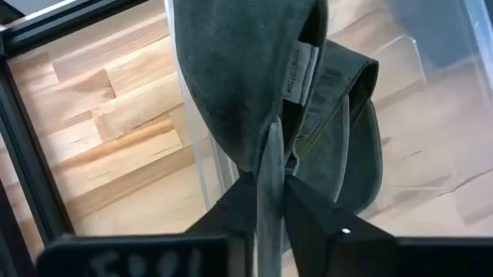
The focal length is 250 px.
Prompt: Estimate how far from the lens the white label at (297,73) is. In m, please.
Response: 0.101

Prompt: To aim at the grey-green hat at (239,85), where should the TCP go, across and up or down in m? Use signs: + is left and up.
Response: (0.014, 0.042)

Prompt: Give the lateral move that would center the gripper on the white label at (297,73). In m, please. Use signs: + is left.
Response: -0.010

Prompt: Quick check: fingertips to the grey-green hat at (239,85), along the approach axis, how far in m?
Response: 0.012

